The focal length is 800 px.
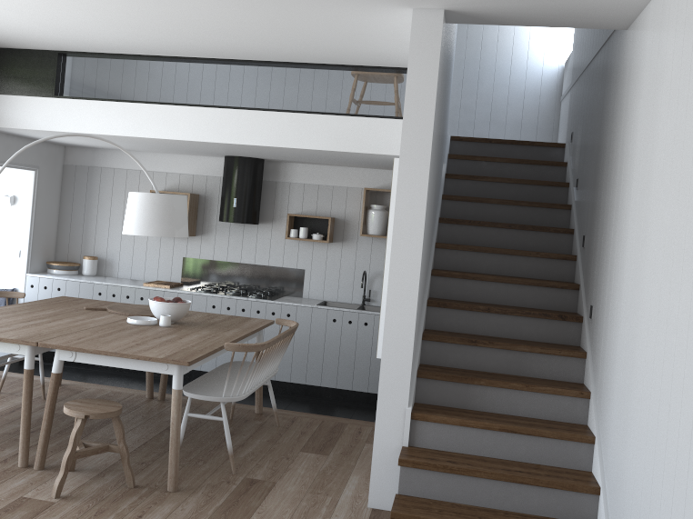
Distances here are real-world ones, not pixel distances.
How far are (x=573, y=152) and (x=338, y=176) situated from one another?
101 inches

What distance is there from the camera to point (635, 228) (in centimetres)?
398

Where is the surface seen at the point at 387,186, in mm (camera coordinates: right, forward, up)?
(420, 8252, 749)

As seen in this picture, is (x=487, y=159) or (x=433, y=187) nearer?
(x=433, y=187)

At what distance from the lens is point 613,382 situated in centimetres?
421

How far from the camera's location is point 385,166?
7.79 meters

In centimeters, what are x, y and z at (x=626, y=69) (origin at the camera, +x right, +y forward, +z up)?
(157, 457, 107)

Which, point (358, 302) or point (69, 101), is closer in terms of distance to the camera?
point (69, 101)

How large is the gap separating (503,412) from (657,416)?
5.29 ft

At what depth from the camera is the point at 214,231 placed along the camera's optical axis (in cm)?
853

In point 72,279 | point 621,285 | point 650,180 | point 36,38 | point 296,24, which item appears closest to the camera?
point 650,180

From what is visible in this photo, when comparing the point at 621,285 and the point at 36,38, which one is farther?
the point at 36,38

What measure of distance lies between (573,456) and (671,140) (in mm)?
1924

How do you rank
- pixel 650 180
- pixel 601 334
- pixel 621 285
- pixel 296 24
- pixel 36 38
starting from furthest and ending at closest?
1. pixel 36 38
2. pixel 296 24
3. pixel 601 334
4. pixel 621 285
5. pixel 650 180

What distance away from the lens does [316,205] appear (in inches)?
329

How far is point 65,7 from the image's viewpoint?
16.8 ft

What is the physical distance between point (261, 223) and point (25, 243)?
247cm

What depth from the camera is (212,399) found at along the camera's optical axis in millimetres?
4968

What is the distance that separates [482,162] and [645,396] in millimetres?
3721

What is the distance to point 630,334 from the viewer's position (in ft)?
12.8

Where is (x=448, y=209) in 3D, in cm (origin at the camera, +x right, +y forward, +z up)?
(81, 645, 40)

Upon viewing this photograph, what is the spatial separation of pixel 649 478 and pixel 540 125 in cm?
522

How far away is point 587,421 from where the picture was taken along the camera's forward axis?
4.76 meters
